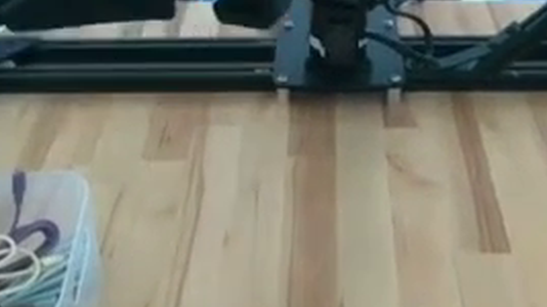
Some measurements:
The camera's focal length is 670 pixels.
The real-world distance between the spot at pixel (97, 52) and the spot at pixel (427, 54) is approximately 34 cm.
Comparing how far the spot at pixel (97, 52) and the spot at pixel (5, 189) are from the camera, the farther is the spot at pixel (97, 52).
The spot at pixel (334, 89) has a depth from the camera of 65 cm.
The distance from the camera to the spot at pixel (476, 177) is 56 cm.
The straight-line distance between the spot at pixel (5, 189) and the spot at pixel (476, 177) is 37 cm.
